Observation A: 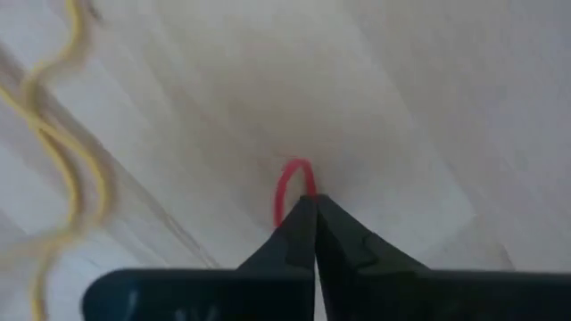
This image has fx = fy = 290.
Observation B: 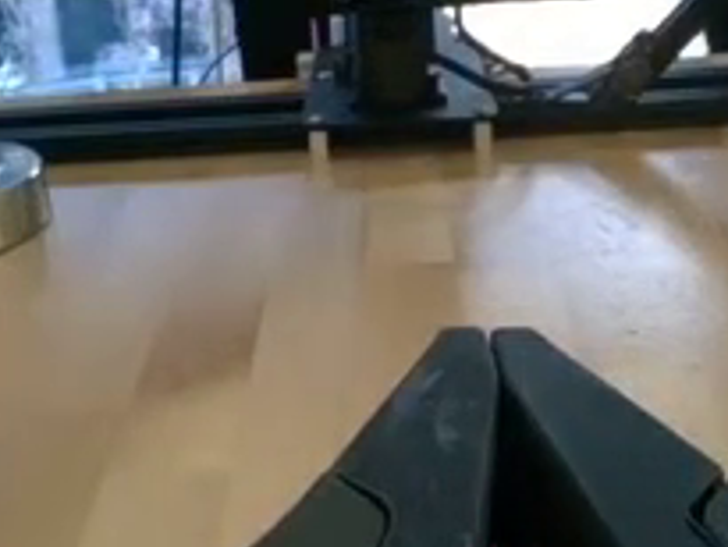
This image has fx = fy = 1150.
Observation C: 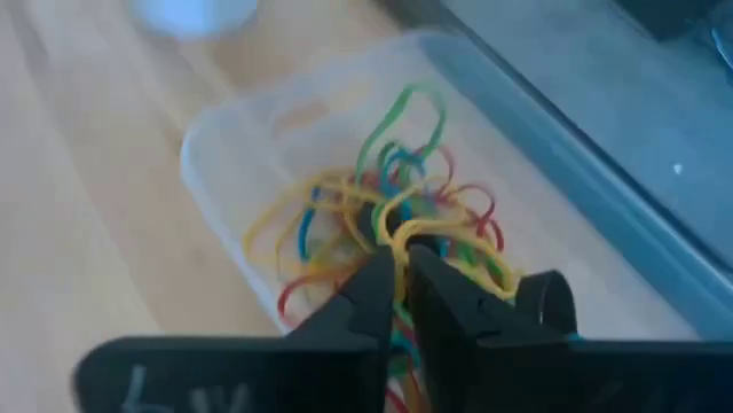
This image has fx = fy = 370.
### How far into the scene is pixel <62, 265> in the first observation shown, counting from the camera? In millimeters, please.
111 mm

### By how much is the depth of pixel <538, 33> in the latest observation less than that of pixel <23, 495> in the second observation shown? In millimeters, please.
90 mm

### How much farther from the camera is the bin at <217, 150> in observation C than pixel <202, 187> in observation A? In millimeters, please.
106 mm

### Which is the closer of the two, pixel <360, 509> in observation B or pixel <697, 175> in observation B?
pixel <360, 509> in observation B

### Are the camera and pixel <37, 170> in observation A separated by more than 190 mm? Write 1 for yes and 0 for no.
0

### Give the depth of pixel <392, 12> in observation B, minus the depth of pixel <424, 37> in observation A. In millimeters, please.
629 mm

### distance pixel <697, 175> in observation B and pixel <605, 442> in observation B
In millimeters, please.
618 mm

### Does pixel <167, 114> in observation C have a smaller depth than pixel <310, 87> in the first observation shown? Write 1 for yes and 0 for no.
0

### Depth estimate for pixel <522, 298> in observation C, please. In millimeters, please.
171 mm

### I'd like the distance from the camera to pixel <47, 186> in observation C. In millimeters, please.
181 mm

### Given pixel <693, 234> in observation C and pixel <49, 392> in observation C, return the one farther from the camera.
pixel <693, 234> in observation C

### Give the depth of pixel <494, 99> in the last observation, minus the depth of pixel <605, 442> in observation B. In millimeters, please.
195 mm

